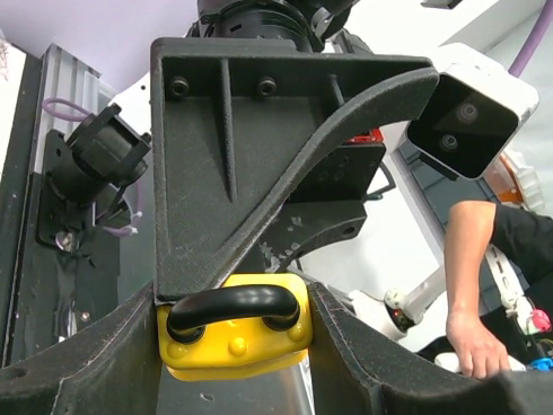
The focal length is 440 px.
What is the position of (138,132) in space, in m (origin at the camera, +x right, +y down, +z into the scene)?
(-0.160, -0.086, 0.509)

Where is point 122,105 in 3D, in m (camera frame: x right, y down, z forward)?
(-0.175, -0.115, 0.499)

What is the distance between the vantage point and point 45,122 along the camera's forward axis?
622mm

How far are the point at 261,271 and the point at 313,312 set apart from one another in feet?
0.237

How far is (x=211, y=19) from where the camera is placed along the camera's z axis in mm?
223

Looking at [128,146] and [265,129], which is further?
[128,146]

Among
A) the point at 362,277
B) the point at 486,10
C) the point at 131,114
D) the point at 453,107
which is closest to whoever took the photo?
the point at 453,107

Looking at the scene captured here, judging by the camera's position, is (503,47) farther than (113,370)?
Yes

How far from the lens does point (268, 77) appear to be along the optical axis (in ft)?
0.505

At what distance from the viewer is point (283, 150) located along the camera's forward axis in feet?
0.484

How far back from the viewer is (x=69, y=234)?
535 mm

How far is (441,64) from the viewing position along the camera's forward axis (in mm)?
205

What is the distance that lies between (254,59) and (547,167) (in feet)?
8.359

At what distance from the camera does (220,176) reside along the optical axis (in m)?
0.137

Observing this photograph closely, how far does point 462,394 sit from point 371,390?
0.072ft

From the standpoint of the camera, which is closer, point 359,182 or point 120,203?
point 359,182

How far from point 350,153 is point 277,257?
58mm

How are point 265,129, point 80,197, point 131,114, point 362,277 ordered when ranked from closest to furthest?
point 265,129, point 131,114, point 80,197, point 362,277

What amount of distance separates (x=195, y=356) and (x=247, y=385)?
571 mm

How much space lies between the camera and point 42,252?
0.497 m

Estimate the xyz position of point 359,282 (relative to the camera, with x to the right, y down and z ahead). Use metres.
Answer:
(0.401, 0.366, 2.151)

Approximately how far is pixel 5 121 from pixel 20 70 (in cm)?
12.3

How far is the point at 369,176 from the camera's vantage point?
21.9 cm
